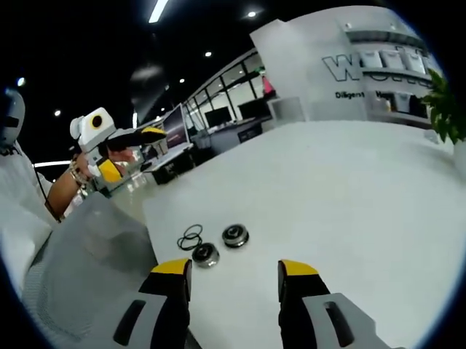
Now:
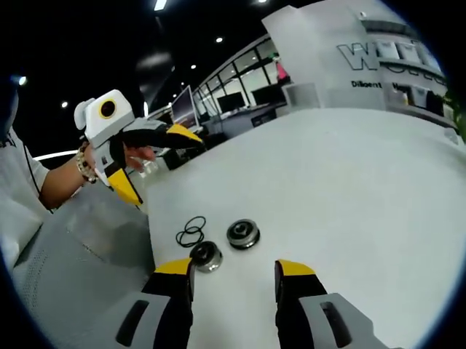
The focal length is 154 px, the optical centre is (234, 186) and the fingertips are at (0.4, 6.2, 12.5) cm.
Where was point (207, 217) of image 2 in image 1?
[203, 224]
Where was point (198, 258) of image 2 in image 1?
[199, 256]
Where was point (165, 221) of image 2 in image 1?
[164, 230]
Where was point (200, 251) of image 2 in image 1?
[201, 250]
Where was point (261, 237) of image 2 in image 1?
[249, 237]
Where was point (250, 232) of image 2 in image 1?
[240, 233]
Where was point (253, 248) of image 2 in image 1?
[244, 246]
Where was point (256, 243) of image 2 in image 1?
[246, 242]
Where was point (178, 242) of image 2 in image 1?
[179, 246]
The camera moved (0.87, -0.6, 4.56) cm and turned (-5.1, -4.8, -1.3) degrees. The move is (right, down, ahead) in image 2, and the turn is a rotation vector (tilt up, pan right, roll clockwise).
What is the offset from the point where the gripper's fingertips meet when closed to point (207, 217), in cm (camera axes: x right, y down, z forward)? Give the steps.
In image 1: (203, 224)
Lens distortion: small
Without the rotation = (203, 224) rotated by (5.1, 4.8, 1.3) degrees = (216, 209)
Parallax in x = 216 - 207 = 9 px, too small to triangulate
Depth by eye ≈ 27.8 cm
Right of the camera ≈ -5.0 cm
Down from the camera ≈ 5.7 cm
Offset = (right, down, depth) - fingertips = (-5.0, 5.7, 27.8) - (0.4, 6.2, 12.5) = (-5.4, -0.5, 15.3) cm
If I closed now, would that point be between the fingertips? no
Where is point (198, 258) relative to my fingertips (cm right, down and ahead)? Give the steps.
In image 1: (199, 256)
Lens distortion: small
Without the rotation = (199, 256) rotated by (5.1, 4.8, 1.3) degrees = (212, 239)
Parallax in y = 239 - 258 = -19 px
Pixels from centre = 239 - 186 = 53 px
Depth = (focal length × move down - pixels from centre × move ahead) / parallax = (154 × (-0.6) - 53 × 4.56) / (-19) = (-92.4 - 241.68) / (-19) = -334.08 / (-19) = 17.6 cm
Right of the camera ≈ -4.6 cm
Down from the camera ≈ 9.2 cm
Offset = (right, down, depth) - fingertips = (-4.6, 9.2, 17.6) - (0.4, 6.2, 12.5) = (-5.0, 3.0, 5.1) cm
If I closed now, would that point be between the fingertips? no
